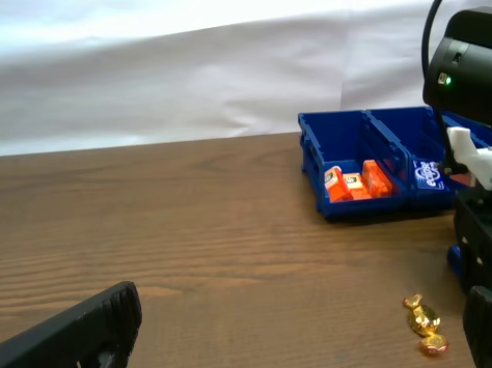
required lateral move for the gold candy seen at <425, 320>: right
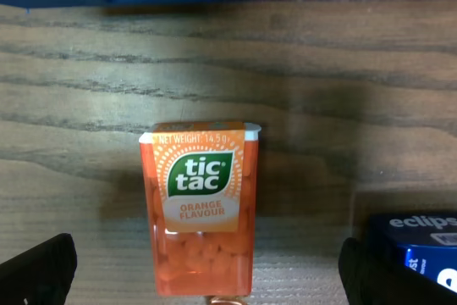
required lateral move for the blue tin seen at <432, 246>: right
